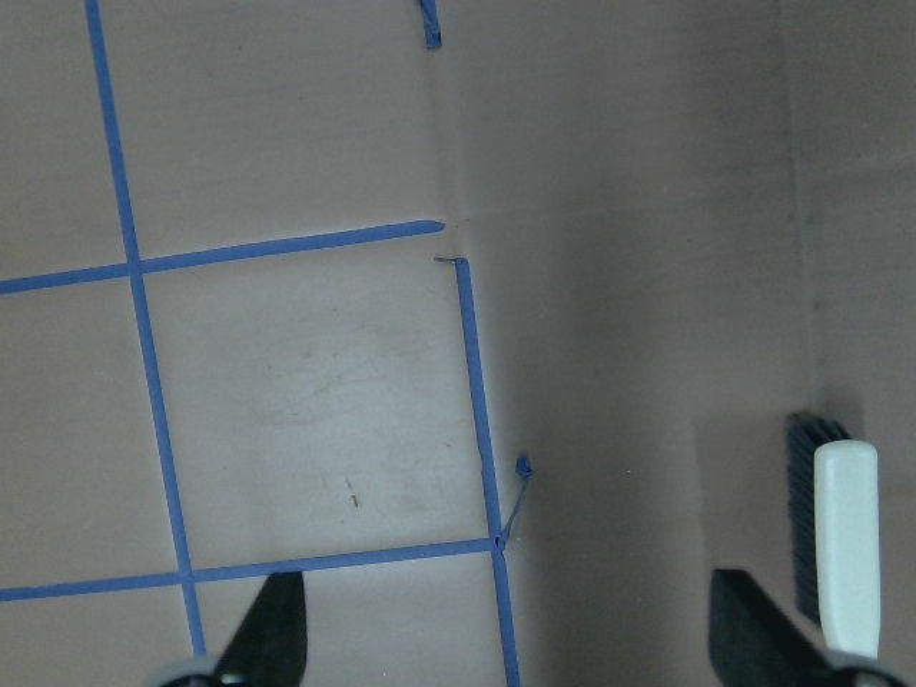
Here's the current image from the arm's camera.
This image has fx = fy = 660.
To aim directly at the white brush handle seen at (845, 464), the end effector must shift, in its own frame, down.
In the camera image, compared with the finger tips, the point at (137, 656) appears lower.
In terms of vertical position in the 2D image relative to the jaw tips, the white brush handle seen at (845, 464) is further up.
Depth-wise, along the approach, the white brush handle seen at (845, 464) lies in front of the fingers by 261 mm.
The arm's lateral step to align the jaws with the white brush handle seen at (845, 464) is 230 mm to the right.
